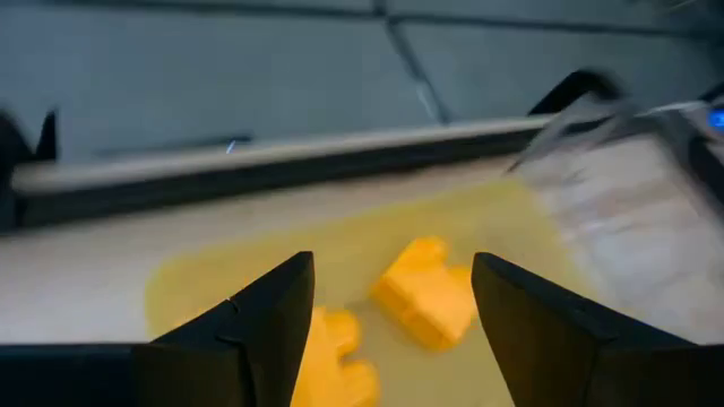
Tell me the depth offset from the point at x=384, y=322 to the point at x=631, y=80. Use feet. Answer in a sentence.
Compared with the point at x=384, y=322, the point at x=631, y=80 is farther from the lens by 7.2 ft.
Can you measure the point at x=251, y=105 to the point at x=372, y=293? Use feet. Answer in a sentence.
The point at x=372, y=293 lies at a distance from the point at x=251, y=105 of about 3.9 ft.
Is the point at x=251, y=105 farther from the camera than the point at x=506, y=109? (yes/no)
no
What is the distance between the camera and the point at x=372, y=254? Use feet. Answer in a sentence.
From where the picture was taken, the point at x=372, y=254 is about 0.9 ft away.
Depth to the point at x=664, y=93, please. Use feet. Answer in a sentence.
The point at x=664, y=93 lies at roughly 8.2 ft from the camera.
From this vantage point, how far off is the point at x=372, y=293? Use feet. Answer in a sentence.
The point at x=372, y=293 lies at roughly 0.8 ft from the camera.
